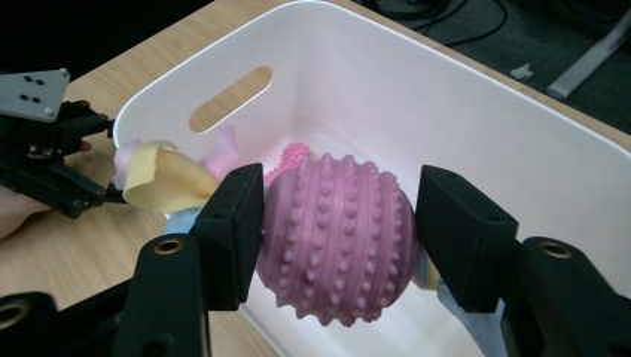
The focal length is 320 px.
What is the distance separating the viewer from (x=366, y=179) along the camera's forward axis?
105 millimetres

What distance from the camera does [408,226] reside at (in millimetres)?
101

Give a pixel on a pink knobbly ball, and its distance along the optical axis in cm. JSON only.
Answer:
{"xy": [338, 240], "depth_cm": 9.4}

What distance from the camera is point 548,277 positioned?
6.1 cm

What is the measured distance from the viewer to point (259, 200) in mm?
100

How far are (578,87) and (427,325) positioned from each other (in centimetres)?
135.4

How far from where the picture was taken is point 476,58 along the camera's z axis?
51.05 inches

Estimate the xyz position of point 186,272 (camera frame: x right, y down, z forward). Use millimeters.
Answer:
(-24, 18, 62)

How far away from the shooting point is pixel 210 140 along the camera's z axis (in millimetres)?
269

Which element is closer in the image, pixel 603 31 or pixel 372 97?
pixel 372 97

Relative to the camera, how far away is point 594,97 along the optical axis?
1149 mm

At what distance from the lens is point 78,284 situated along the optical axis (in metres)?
0.293

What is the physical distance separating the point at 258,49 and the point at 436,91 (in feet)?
0.442

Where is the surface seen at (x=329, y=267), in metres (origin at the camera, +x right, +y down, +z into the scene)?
(0.005, 0.026, 0.094)

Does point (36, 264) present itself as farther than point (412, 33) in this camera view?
No

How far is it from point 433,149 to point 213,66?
0.178 meters

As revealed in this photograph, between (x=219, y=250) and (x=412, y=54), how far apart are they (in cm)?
19.5

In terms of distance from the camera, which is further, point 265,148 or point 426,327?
point 265,148
